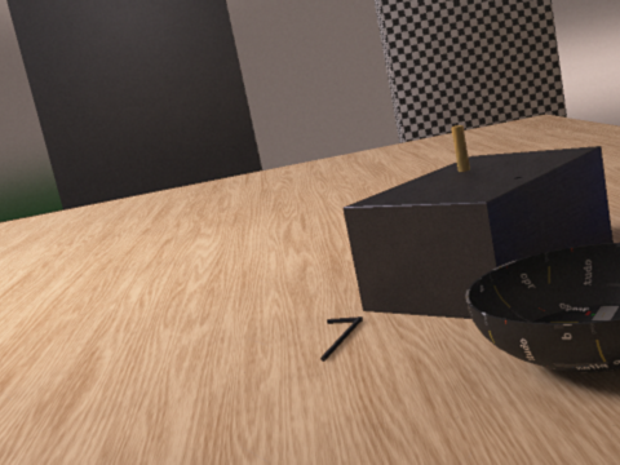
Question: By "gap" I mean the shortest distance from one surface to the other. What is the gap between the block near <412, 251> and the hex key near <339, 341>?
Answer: 1.5 cm.

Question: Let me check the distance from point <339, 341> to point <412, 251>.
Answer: 7.2 cm.

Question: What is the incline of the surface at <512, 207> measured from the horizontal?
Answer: 90°.

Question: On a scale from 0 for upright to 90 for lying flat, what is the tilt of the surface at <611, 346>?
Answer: 23°.

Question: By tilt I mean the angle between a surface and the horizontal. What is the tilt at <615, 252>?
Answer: 84°.

